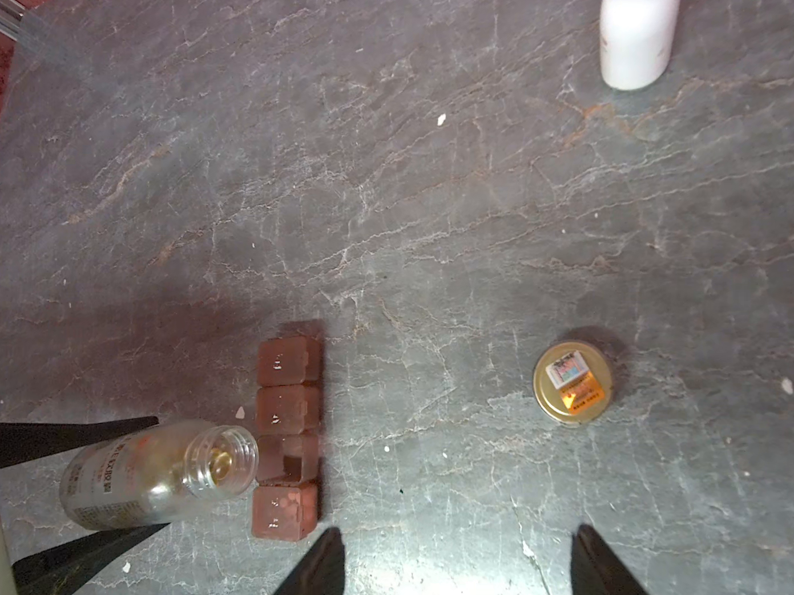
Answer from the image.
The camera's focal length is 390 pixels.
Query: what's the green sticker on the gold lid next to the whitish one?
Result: it's orange, not green
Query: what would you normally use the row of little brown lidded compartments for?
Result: sorting and storing pills
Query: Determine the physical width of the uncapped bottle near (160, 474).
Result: About 4.8 cm.
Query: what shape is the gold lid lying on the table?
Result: it's round and flat, like a disc.
